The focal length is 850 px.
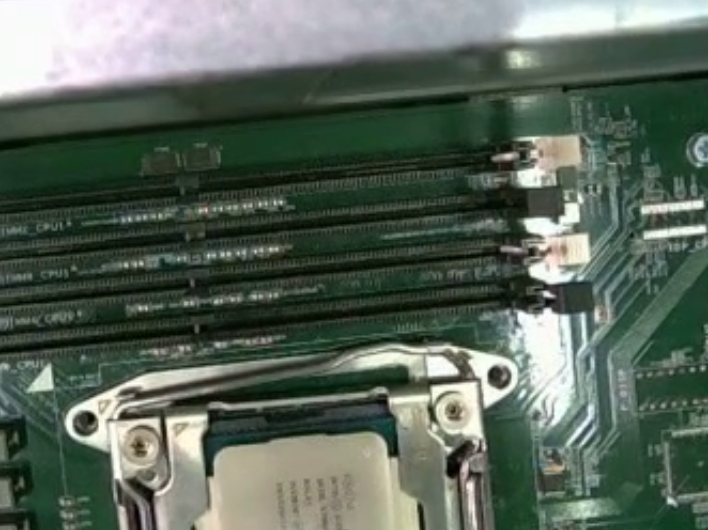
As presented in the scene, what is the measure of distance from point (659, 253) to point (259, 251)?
3.61 inches

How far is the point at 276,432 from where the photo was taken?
7.42 inches

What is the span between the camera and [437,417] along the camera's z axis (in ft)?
0.630

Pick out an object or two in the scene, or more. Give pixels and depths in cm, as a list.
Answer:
- cpu cover [178,522]: 18.6 cm

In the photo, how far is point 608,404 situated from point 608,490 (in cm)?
2.0

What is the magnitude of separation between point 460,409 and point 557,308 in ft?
0.100

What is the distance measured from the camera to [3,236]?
0.180m

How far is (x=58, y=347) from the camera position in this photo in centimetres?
18.5

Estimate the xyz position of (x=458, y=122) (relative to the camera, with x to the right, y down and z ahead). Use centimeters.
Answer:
(2.3, -3.2, 19.2)

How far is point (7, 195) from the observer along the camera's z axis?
0.180 meters

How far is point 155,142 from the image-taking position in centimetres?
18.3

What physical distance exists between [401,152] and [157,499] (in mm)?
94

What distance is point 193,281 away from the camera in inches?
7.34

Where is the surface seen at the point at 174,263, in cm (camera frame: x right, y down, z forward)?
(-4.0, 0.0, 18.6)

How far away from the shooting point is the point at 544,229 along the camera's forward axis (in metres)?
0.192

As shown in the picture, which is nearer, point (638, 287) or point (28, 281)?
point (28, 281)
